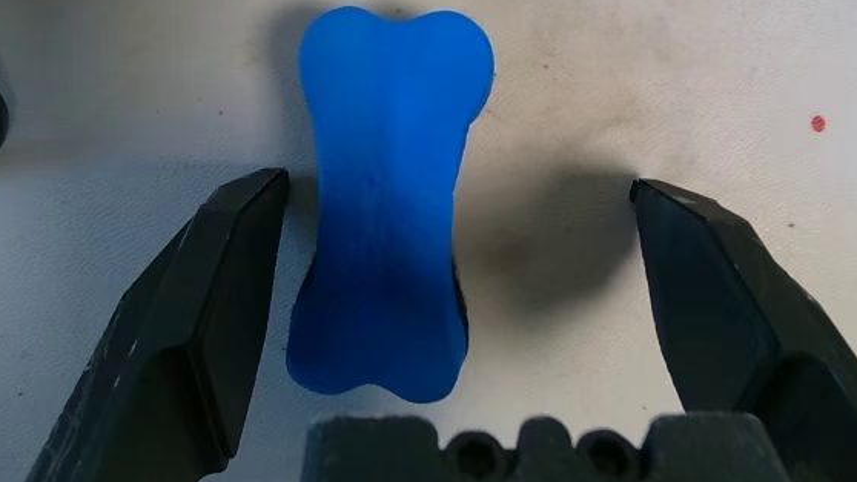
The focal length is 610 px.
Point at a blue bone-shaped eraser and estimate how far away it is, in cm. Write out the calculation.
Pixel: (386, 198)
Edge pixels: (365, 383), (401, 18)
Span in the image = √((401 − 365)² + (383 − 18)²) = 367 px
Actual span ≈ 7.4 cm
Distance = focal length × actual span ÷ span in the image = 610 × 7.4 ÷ 367 = 12.3 cm
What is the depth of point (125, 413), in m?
0.066
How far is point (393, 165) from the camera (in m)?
0.118
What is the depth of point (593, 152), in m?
0.135
